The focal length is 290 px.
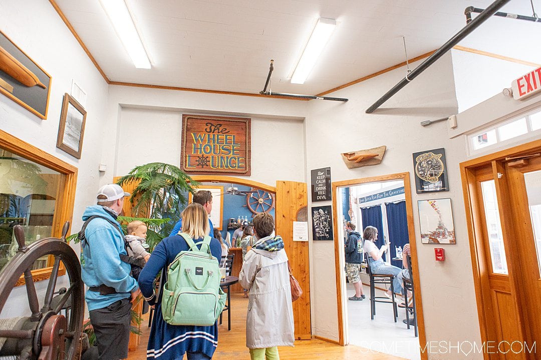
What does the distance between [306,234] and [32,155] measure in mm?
3528

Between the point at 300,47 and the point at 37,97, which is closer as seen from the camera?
the point at 37,97

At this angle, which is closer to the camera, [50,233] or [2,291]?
[2,291]

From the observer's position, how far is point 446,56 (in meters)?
3.68

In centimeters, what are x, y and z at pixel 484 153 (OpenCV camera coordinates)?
(230, -28, 315)

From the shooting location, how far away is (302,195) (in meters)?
4.75

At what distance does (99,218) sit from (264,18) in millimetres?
2701

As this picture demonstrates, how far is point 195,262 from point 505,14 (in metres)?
3.36

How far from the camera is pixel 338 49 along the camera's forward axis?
380cm

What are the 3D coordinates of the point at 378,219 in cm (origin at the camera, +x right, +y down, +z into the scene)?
(328, 120, 888)

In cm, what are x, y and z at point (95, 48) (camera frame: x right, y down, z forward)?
(-225, -169, 376)

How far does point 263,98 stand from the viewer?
4.99m

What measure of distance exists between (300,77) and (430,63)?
1.73 metres

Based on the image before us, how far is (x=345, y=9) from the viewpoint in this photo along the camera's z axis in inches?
124

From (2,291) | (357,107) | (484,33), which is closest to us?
(2,291)

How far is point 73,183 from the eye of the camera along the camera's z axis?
351cm

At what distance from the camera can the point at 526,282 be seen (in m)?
2.80

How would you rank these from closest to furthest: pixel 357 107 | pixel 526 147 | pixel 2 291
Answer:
pixel 2 291
pixel 526 147
pixel 357 107

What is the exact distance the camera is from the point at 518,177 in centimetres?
292

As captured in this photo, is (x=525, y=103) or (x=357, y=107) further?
(x=357, y=107)

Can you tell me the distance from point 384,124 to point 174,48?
3026 millimetres

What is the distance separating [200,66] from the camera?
419 cm

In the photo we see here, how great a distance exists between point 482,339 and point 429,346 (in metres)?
0.59
